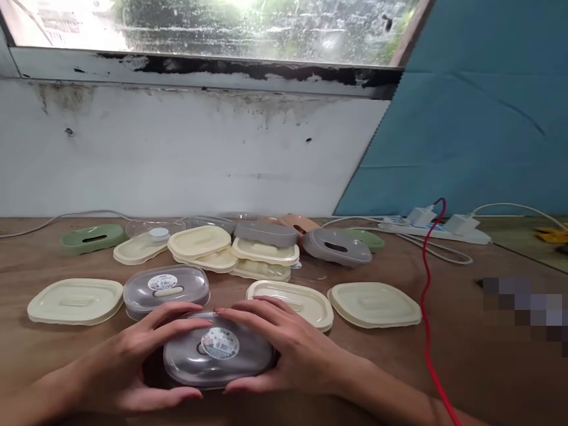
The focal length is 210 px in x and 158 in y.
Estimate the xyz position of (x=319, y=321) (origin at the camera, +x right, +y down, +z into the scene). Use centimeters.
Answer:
(4.9, 21.4, 34.0)

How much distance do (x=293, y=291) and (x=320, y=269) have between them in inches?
4.35

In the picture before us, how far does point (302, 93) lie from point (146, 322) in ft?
2.166

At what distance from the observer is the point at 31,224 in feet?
1.293

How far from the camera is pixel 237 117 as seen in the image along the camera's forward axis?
0.475 meters

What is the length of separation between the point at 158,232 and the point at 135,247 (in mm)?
69

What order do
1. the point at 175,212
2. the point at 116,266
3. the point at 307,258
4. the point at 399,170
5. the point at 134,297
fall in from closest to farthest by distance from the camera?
the point at 134,297
the point at 116,266
the point at 307,258
the point at 175,212
the point at 399,170

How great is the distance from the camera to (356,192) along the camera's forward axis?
730 millimetres

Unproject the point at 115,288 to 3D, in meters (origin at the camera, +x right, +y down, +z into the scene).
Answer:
(-0.277, 0.171, 0.284)

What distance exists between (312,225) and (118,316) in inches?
19.49

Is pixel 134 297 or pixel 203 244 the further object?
pixel 203 244

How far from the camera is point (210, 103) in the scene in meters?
0.436

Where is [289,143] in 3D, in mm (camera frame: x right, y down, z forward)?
(8, -228, 560)

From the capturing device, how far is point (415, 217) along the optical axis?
74.1cm

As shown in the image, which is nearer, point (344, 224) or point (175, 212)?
point (175, 212)

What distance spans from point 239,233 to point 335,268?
22.1cm

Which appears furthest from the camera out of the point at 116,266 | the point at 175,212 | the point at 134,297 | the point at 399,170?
the point at 399,170

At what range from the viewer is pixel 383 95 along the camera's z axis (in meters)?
0.604

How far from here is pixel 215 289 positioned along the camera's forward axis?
1.159ft

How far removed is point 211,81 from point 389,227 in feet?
2.273

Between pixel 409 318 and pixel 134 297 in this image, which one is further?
pixel 409 318

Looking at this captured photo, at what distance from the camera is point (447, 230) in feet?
2.471

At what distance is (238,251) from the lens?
413mm
